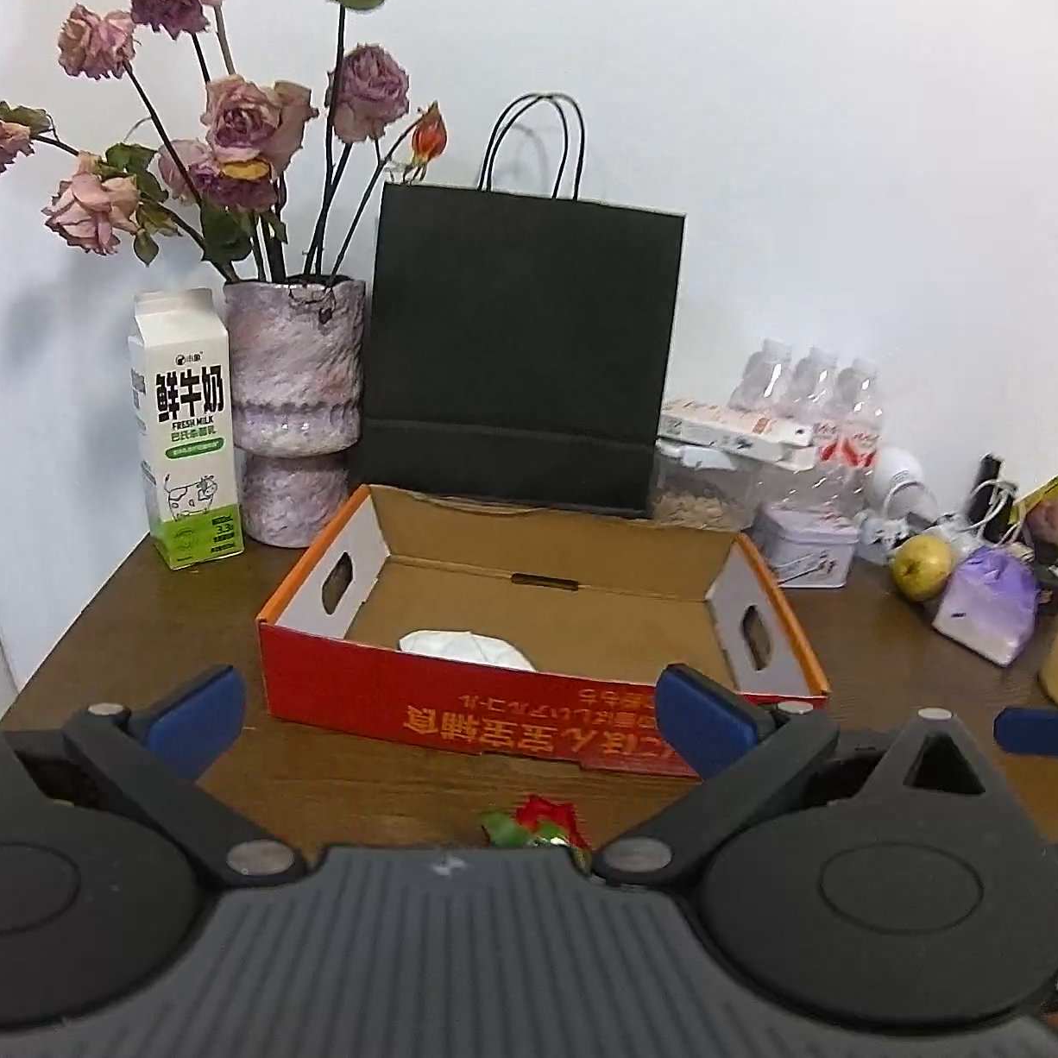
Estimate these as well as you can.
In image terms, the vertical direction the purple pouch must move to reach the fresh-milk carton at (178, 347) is up.
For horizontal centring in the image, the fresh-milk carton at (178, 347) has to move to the right.
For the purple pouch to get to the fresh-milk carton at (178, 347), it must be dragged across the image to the left.
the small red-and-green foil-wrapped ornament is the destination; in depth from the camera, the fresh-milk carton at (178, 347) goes closer
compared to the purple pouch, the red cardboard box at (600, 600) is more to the left in this shot.
